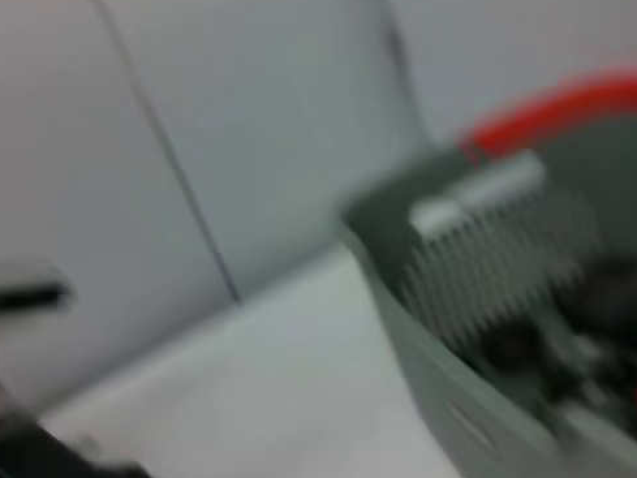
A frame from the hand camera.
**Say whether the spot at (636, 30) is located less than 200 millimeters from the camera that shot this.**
no

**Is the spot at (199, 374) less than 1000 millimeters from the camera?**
yes

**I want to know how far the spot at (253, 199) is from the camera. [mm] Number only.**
896

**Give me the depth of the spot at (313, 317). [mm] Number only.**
836

